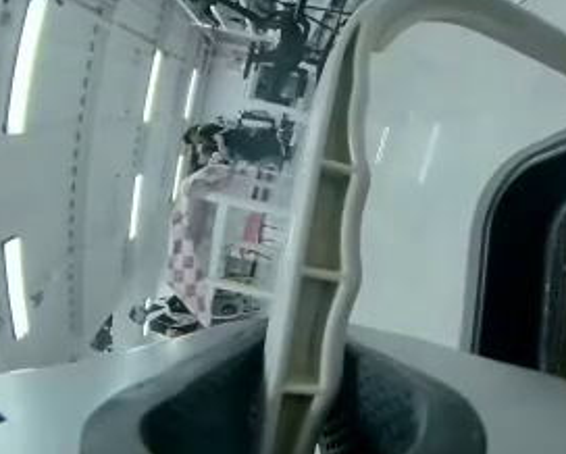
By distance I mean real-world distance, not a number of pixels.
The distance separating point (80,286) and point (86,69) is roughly 302 centimetres.
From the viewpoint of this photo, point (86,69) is 321 centimetres away.
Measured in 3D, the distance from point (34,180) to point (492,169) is 398 centimetres.
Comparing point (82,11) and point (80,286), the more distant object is point (80,286).
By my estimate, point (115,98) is 375 centimetres from the camera.
